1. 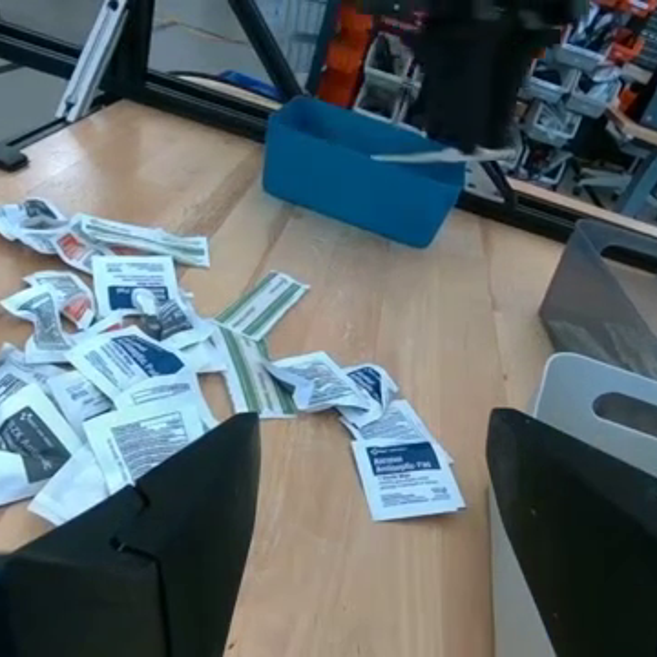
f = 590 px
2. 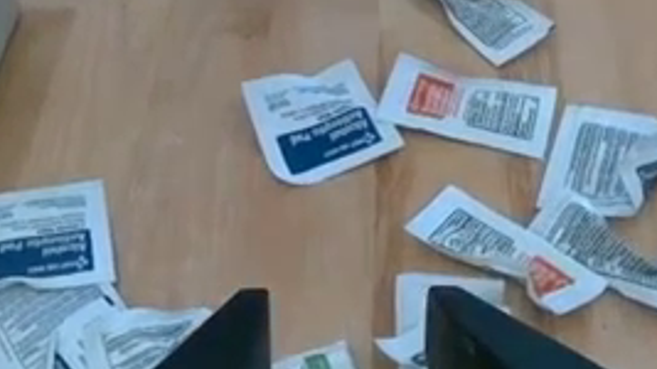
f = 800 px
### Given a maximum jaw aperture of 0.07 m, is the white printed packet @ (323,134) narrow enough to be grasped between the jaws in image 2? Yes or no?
Yes.

